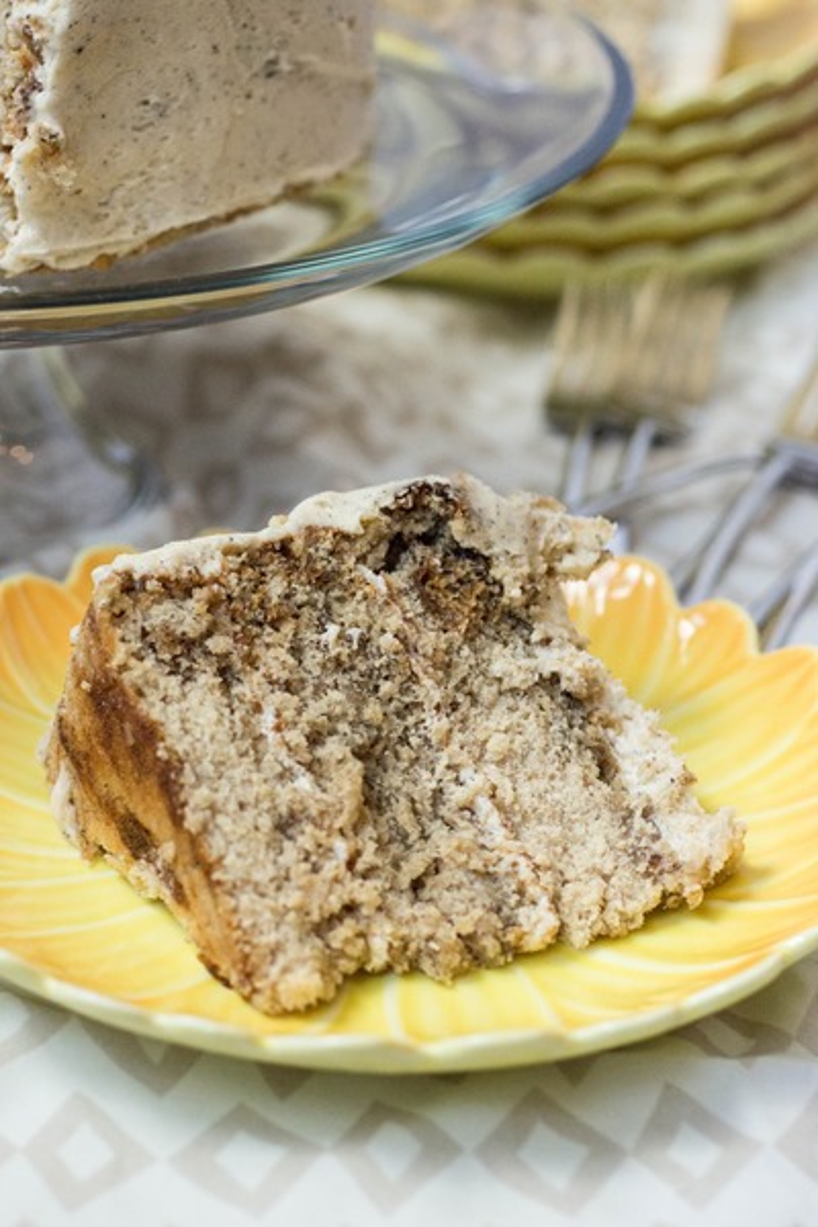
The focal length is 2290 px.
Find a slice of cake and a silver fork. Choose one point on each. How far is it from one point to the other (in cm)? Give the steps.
Slice of cake: at (371, 747), depth ≈ 35.6 cm
Silver fork: at (630, 369), depth ≈ 52.6 cm
Difference across the image ≈ 9.6 cm
Depth difference = 52.6 − 35.6 = 17.0 cm
Straight-line distance = √(difference across the image² + depth difference²) = √(9.6² + 17.0²) = 19.5 cm
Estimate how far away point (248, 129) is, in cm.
41.5
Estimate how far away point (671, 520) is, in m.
0.48
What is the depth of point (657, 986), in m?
0.34
